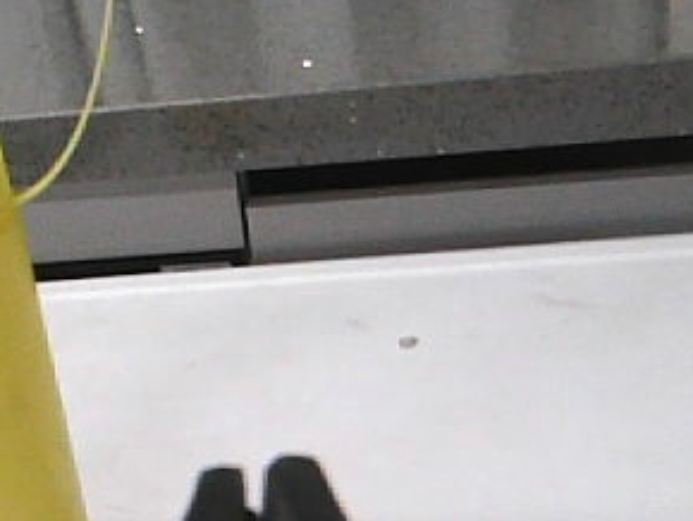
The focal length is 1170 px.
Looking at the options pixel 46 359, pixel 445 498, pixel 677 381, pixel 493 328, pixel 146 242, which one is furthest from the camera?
pixel 146 242

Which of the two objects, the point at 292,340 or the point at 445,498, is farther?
the point at 292,340

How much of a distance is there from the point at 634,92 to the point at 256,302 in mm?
206

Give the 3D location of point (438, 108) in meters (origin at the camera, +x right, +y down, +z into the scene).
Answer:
(0.044, -0.073, 0.572)

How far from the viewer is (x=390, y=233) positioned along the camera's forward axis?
0.621 metres

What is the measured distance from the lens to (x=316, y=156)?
0.584 meters

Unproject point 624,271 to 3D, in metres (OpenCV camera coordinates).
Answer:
(0.133, 0.005, 0.577)

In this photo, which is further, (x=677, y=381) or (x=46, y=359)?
(x=677, y=381)

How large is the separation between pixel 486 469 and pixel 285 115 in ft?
0.702

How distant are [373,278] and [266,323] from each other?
6.5cm

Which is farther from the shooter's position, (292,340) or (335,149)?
(335,149)

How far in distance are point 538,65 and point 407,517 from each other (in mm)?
248

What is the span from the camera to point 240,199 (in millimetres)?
617

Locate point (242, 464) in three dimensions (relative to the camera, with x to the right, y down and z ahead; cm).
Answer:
(-4.1, 8.0, 46.0)

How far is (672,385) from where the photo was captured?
1.589 ft

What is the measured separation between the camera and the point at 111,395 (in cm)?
51.6

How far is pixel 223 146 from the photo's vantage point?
0.583m

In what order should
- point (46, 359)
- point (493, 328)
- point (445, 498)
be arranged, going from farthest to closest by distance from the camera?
point (493, 328), point (445, 498), point (46, 359)

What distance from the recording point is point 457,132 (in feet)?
1.892

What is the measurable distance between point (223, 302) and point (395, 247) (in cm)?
9.9

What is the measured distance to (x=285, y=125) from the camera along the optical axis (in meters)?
0.577

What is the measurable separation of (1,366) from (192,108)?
0.268m

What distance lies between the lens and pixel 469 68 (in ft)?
1.901
